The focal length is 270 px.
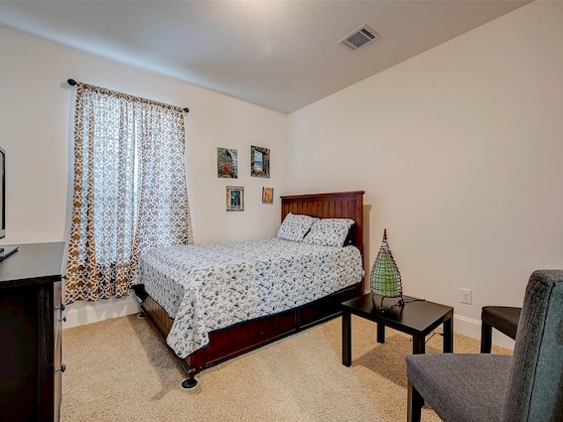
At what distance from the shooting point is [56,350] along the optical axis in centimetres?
101

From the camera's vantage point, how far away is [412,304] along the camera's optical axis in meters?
1.91

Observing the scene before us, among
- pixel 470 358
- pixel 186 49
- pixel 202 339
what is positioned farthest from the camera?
pixel 186 49

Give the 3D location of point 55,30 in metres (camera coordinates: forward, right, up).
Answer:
(2.24, -1.93, 1.54)

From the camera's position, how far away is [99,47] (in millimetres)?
2477

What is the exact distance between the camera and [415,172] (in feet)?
8.95

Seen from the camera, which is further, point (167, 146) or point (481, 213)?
point (167, 146)

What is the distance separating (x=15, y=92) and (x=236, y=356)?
114 inches

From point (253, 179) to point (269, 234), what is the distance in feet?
2.84

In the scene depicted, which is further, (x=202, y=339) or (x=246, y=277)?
(x=246, y=277)

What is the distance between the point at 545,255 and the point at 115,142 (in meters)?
3.82

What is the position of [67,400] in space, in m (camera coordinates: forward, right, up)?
(1.54, -1.26, -1.11)

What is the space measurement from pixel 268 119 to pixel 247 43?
5.35 feet

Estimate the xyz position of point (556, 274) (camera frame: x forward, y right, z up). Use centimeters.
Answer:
(66, 66, -15)

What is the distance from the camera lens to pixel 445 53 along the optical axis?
2.50 meters

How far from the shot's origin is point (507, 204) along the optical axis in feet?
7.10

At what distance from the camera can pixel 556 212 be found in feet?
6.44

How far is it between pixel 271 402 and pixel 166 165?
2.53 m

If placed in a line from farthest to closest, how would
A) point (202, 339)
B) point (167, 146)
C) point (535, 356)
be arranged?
point (167, 146) > point (202, 339) > point (535, 356)

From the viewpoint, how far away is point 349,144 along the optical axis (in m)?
3.38

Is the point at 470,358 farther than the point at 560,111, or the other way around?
the point at 560,111

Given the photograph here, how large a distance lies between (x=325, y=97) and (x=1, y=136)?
134 inches

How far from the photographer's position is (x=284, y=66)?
9.28 ft
